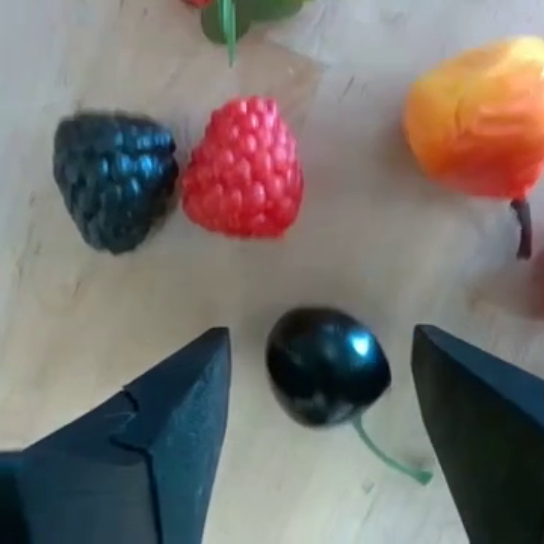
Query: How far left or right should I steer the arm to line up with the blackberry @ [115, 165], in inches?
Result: It's 1.6 in left.
